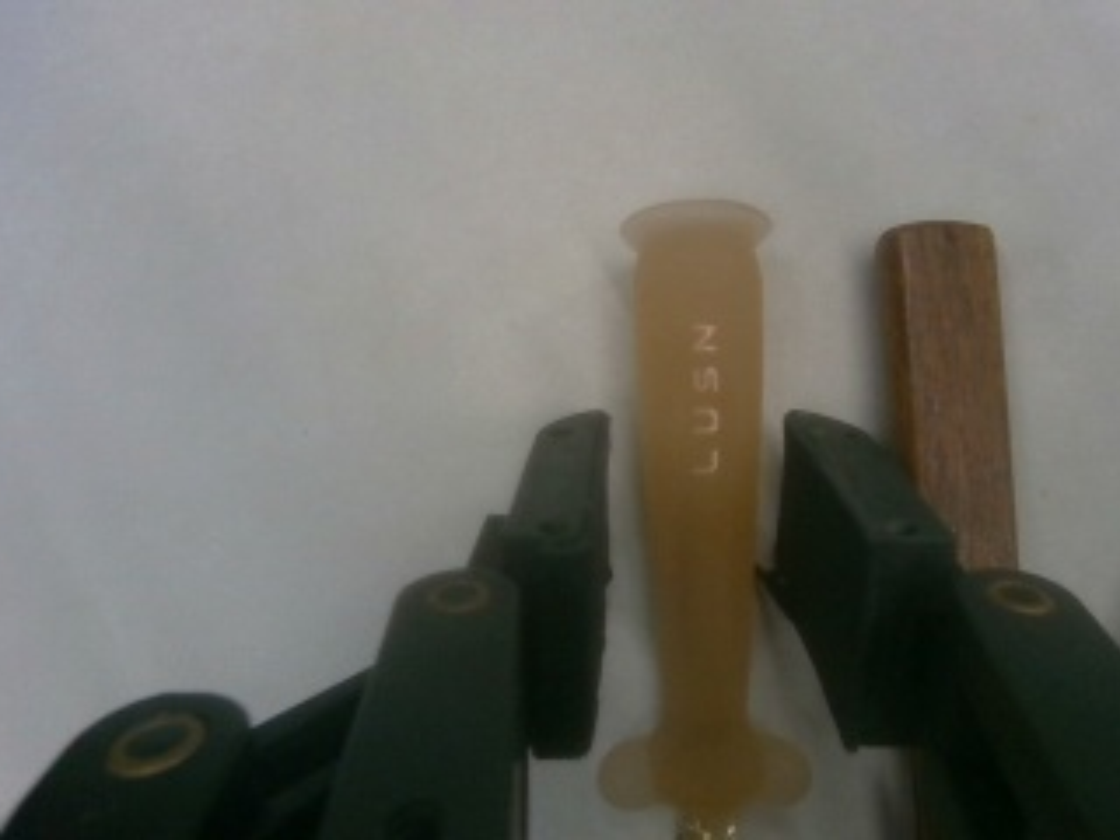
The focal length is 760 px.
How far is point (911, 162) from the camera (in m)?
0.121
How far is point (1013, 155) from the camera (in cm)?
12.0
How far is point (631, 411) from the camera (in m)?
0.116
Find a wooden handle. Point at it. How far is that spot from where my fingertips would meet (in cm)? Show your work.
Where the fingertips would meet: pixel (689, 464), depth ~ 11.2 cm
Wooden handle: pixel (936, 253), depth ~ 10.9 cm
Ahead = object depth - fingertip depth = 10.9 - 11.2 = -0.3 cm
Right of the fingertips ~ 3.5 cm
Down from the fingertips ~ -3.0 cm
Straight-line distance = sqrt(ahead**2 + right**2 + down**2) = sqrt((-0.3)**2 + 3.5**2 + (-3.0)**2) = 4.6 cm
